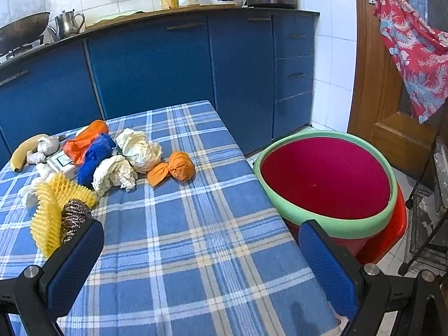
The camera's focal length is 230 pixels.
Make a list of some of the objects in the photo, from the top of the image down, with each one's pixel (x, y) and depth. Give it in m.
orange cloth bundle: [76, 148]; 0.339 m
white crumpled plastic bag: [143, 154]; 0.315 m
yellow banana: [18, 159]; 0.397 m
white small box: [59, 161]; 0.370 m
orange cloth bundle: [179, 165]; 0.310 m
white crumpled plastic bag: [116, 170]; 0.303 m
white crumpled plastic bag: [44, 170]; 0.307 m
green-rimmed red bucket: [340, 181]; 0.419 m
white crumpled plastic bag: [28, 194]; 0.266 m
yellow foam net: [45, 226]; 0.203 m

